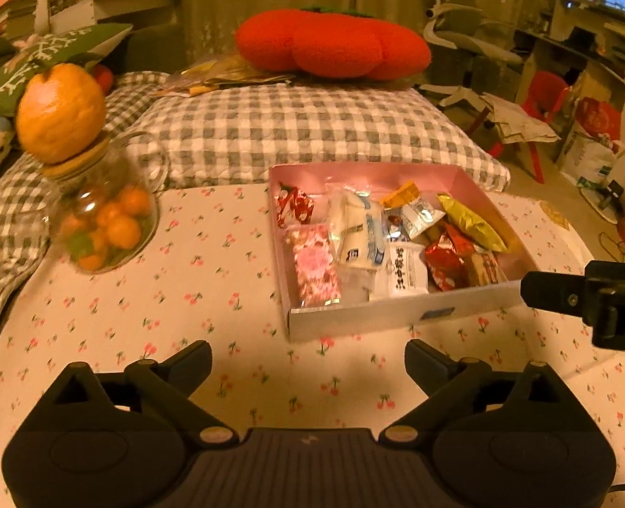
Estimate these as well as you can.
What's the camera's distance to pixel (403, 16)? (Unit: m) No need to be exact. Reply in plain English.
Pixel (403, 16) lies at roughly 1.49 metres from the camera.
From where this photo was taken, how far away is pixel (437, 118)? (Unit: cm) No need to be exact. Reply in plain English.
In this image, the depth of pixel (437, 118) is roughly 45 centimetres.
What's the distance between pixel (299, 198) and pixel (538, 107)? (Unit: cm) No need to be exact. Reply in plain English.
The distance of pixel (299, 198) from pixel (538, 107) is about 149 centimetres.
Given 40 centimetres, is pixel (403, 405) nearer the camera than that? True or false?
true
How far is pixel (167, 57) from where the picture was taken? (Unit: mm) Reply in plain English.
From the viewpoint of this photo, pixel (167, 57) is 643 millimetres away.
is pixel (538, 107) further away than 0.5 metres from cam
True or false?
true
